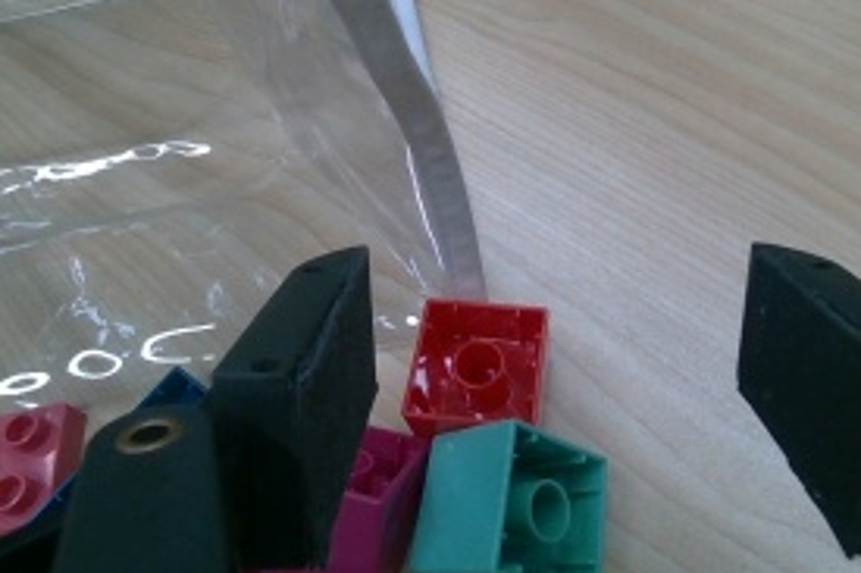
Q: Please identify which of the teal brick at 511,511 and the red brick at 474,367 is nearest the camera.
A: Going with the teal brick.
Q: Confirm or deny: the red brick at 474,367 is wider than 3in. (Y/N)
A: N.
